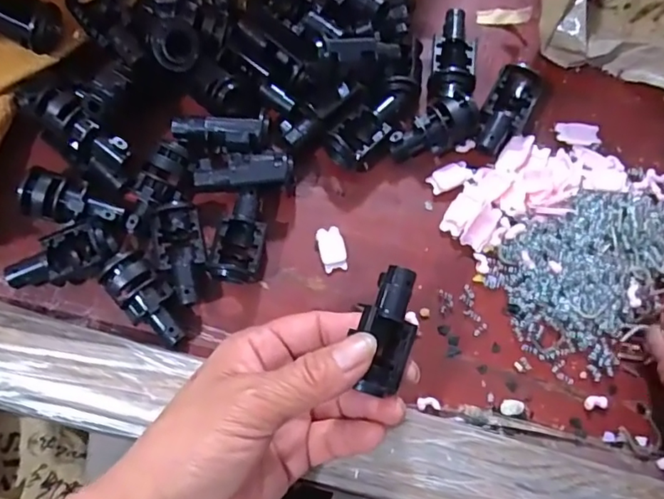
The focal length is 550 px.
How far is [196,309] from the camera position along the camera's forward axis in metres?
0.294

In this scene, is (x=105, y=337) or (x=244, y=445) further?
(x=105, y=337)

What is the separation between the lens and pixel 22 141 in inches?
12.09

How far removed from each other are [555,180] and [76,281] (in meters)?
0.266

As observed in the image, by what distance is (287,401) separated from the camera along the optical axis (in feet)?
0.657

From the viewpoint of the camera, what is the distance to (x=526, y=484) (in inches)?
10.26

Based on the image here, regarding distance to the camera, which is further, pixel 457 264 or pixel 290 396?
pixel 457 264

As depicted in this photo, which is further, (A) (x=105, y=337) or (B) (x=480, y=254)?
(B) (x=480, y=254)

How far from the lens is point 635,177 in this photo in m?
0.316

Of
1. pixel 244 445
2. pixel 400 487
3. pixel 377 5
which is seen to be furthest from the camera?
pixel 377 5

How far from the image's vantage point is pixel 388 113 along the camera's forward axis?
12.14 inches

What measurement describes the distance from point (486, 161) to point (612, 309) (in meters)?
0.105

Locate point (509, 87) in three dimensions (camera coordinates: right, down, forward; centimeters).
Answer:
(10.4, -9.5, 32.1)

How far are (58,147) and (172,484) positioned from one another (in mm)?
188

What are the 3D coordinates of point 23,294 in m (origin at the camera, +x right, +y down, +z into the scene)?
(-0.165, 0.024, 0.294)

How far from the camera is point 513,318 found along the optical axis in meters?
0.295

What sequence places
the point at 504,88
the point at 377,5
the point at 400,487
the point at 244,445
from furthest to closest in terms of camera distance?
the point at 504,88 → the point at 377,5 → the point at 400,487 → the point at 244,445

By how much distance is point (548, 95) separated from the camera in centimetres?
33.3

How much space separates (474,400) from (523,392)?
26 mm

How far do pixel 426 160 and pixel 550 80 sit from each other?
0.314 feet

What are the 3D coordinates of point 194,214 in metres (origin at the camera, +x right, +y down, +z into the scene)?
(-0.072, -0.018, 0.289)

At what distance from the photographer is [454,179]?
12.34 inches

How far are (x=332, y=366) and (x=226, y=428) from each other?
4.4 centimetres
